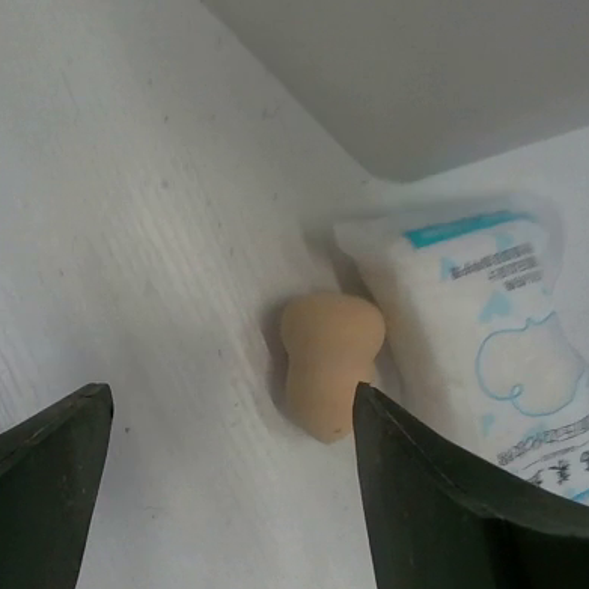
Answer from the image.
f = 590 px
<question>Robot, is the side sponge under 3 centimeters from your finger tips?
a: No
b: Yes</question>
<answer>a</answer>
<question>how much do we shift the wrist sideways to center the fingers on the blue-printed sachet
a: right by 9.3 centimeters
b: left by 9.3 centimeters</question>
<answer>a</answer>
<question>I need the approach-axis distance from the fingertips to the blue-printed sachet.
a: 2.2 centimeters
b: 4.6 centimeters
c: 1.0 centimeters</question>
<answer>b</answer>
